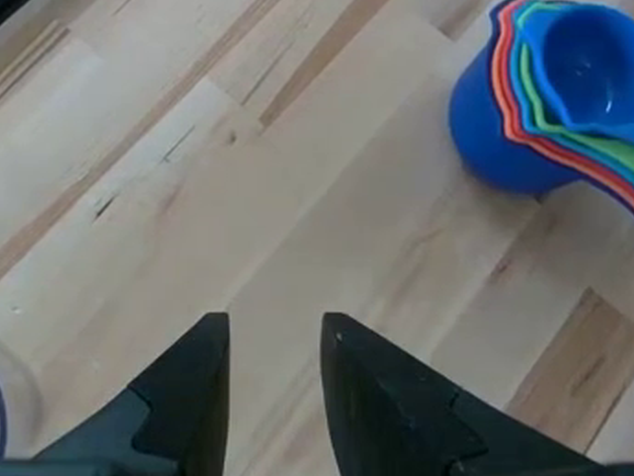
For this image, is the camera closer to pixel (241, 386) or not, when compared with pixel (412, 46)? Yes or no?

Yes

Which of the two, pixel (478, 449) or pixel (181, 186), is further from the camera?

Pixel (181, 186)

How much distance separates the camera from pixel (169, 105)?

Approximately 11.8 in

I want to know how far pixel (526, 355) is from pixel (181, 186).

Approximately 7.6 in

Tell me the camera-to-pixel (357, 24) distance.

Approximately 13.3 in

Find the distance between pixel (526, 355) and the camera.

Approximately 12.4 in

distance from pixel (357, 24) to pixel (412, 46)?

Approximately 1.3 in

